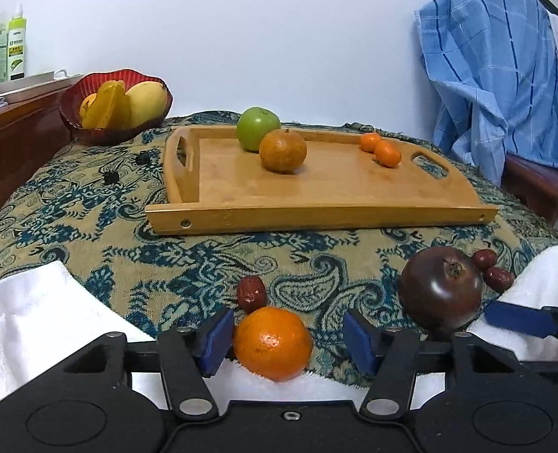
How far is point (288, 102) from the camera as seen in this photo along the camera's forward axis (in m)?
0.788

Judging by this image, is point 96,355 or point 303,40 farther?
point 303,40

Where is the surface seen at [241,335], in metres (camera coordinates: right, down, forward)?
(-0.019, 0.056, 0.156)

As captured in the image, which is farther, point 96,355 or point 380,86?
point 380,86

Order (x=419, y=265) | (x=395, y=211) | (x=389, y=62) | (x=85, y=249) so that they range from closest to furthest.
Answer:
(x=419, y=265), (x=85, y=249), (x=395, y=211), (x=389, y=62)

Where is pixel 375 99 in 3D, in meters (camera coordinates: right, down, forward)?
(0.271, -0.363, 0.825)

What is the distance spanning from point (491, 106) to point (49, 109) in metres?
0.973

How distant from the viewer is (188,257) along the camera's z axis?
23.5cm

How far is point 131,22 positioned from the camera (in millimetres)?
597

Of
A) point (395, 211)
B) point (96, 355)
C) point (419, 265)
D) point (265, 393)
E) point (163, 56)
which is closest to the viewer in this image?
point (96, 355)

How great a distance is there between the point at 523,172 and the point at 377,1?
0.598 meters

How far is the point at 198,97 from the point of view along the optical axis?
73.5cm

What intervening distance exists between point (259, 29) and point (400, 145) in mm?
469

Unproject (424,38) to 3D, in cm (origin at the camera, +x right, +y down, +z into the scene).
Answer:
(39.5, -52.6, 70.2)

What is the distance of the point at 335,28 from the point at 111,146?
0.615 m

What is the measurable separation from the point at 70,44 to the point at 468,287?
3.006ft

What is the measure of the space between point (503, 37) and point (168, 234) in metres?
1.041

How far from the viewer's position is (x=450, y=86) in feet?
2.249

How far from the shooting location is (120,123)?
0.467 meters

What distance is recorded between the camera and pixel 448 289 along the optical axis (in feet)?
0.625

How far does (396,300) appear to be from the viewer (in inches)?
8.76

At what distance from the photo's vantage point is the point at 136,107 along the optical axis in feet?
1.563

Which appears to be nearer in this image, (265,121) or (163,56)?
(265,121)
